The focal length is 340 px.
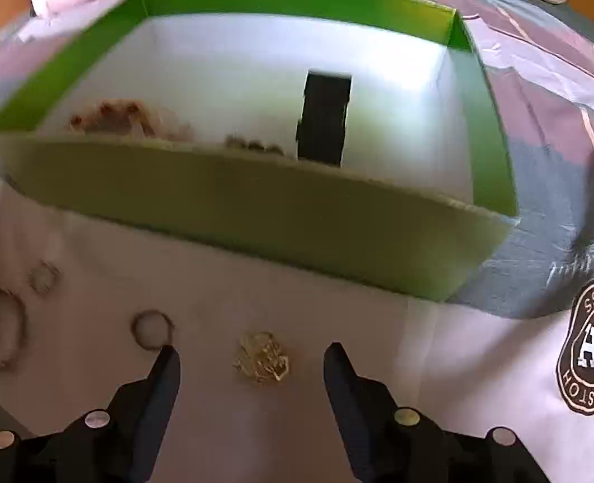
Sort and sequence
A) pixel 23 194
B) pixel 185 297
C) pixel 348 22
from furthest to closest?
pixel 348 22, pixel 23 194, pixel 185 297

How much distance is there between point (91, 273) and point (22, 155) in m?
0.080

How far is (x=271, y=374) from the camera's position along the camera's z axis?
0.142 meters

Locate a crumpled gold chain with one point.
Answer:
(261,358)

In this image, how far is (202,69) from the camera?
263 millimetres

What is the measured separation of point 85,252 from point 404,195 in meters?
0.170

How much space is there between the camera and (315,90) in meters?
0.146

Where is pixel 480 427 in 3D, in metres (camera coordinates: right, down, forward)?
(0.090, 0.084, 0.128)

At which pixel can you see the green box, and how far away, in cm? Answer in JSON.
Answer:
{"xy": [260, 214], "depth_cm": 13.9}

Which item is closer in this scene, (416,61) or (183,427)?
(183,427)

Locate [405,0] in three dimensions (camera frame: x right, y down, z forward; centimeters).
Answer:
(8.7, -18.1, 20.3)

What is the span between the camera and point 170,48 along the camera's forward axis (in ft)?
0.923

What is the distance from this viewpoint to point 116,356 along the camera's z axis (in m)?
0.143

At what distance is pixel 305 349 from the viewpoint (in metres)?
0.149

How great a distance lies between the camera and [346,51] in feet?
0.834

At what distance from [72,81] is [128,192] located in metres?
0.141

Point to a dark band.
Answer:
[324,119]

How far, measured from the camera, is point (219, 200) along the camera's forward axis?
0.137 metres

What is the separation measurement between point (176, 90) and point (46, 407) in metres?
0.244

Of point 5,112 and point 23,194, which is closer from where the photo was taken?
point 5,112
